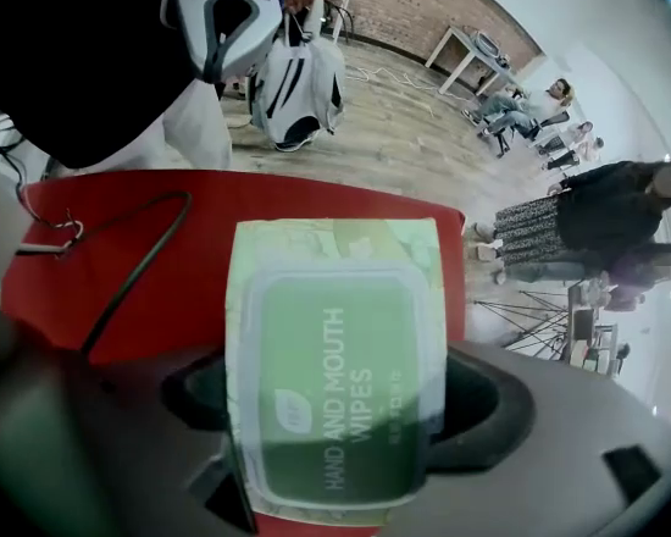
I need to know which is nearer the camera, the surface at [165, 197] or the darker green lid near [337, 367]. the darker green lid near [337, 367]
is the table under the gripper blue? no, it's red
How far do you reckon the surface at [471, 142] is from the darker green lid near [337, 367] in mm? roughly 2650 millimeters
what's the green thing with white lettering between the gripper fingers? pack of hand and mouth wipes
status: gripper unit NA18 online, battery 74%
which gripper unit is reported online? The unit online is NA18.
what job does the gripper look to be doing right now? It looks to be picking up or handling a packet over a table.
